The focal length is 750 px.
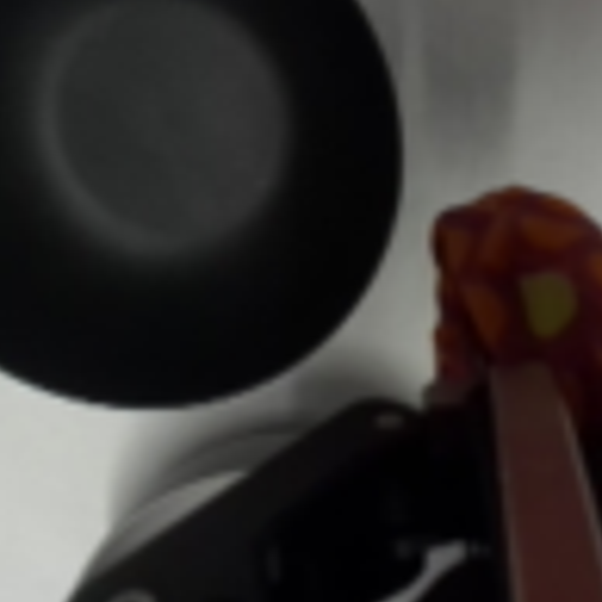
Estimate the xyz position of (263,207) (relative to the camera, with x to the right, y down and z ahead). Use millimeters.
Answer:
(-14, -37, 296)

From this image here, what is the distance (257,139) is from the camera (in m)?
0.29

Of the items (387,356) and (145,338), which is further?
(387,356)

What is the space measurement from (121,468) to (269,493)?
0.865ft

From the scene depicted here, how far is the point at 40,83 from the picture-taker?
0.29 meters

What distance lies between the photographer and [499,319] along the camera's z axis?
122 mm

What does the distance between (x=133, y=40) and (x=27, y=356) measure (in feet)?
0.40

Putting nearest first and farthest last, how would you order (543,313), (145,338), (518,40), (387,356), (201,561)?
1. (201,561)
2. (543,313)
3. (518,40)
4. (145,338)
5. (387,356)

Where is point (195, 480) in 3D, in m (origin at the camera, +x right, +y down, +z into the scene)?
(-0.040, 0.069, 0.302)

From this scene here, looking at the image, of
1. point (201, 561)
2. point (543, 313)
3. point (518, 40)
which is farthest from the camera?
point (518, 40)

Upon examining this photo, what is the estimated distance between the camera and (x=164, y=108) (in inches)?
11.32

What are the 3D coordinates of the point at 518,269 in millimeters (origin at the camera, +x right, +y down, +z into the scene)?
(37, -5, 125)

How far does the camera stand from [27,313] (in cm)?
28.0

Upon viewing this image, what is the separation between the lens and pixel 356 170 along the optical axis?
25.7cm

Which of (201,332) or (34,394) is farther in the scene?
(34,394)

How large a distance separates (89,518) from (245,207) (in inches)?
6.46

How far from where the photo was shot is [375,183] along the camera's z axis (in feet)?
0.80

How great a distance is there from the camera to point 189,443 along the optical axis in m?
0.34

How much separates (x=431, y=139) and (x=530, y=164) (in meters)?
0.04

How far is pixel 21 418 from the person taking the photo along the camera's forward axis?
0.34m

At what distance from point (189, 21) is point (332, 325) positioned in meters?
0.13

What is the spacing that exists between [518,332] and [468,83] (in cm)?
17.8

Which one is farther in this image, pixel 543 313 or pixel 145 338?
pixel 145 338
